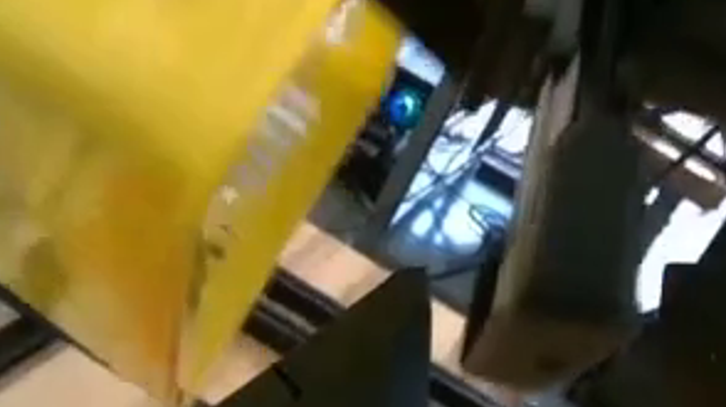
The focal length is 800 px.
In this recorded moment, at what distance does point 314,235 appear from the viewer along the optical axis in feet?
2.691

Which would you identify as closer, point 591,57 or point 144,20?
point 144,20

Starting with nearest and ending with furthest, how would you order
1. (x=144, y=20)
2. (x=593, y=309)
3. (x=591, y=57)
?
(x=144, y=20)
(x=593, y=309)
(x=591, y=57)

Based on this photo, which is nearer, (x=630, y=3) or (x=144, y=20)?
(x=144, y=20)

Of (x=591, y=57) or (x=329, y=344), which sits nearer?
(x=329, y=344)

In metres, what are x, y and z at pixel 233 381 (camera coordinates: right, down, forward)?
(-0.092, 0.129, 0.607)

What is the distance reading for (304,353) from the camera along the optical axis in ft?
0.264

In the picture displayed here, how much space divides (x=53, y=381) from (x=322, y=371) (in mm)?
513

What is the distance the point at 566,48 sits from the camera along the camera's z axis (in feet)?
0.493

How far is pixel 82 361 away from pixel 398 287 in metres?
0.512

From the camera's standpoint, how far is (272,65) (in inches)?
3.18

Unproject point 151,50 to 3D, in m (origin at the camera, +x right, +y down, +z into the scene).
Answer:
(-0.020, -0.015, 0.081)

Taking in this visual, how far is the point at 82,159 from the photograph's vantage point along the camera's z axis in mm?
91

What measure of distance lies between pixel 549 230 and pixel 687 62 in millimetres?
62

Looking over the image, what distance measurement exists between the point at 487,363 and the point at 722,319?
0.060 metres

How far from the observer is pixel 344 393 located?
71 mm

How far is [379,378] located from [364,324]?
14 millimetres

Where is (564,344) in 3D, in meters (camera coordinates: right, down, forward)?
(0.031, 0.022, 0.121)

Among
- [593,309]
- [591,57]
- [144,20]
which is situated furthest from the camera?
[591,57]

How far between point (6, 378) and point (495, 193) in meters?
2.679

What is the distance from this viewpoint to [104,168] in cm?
9.0

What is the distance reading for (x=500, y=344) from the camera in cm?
12.8

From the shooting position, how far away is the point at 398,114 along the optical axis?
299.2 cm
